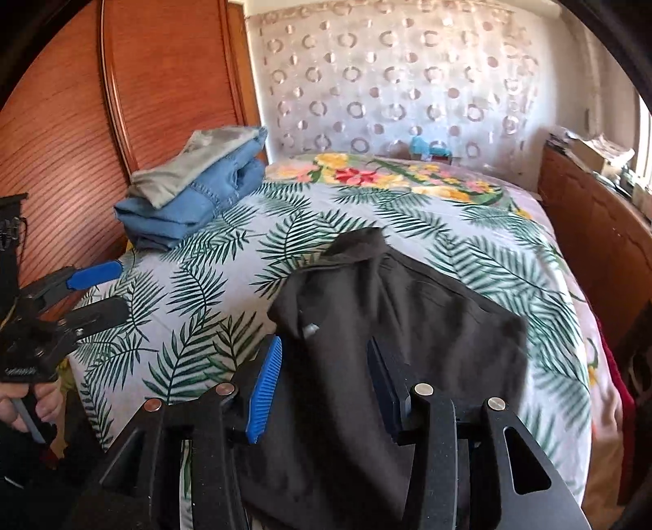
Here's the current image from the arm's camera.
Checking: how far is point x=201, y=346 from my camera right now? 8.3 inches.
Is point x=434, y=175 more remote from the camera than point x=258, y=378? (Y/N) Y.
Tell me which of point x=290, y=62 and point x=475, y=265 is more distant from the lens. Point x=290, y=62.
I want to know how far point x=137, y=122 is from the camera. 23.9 inches.
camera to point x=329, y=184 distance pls 17.3 inches.
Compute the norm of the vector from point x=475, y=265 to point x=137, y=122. 42.2 inches.
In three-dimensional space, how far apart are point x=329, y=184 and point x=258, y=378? 16.4 inches.
